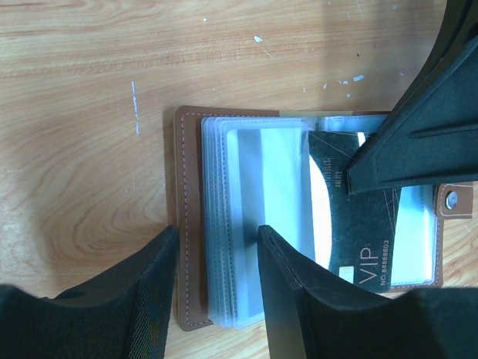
> In the photo, compared with the brown card holder at (190, 115), is the dark rectangular plastic VIP card down or up?
a: up
b: down
b
> Taking the brown card holder at (190, 115) as the fixed target, in which direction, right or left, must the dark rectangular plastic VIP card travel within the frame?
a: right
b: left
b
> Would the fingertips go beyond being level with the brown card holder at (190, 115) if the gripper moved 2 cm the way it points?
a: Yes
b: No
b
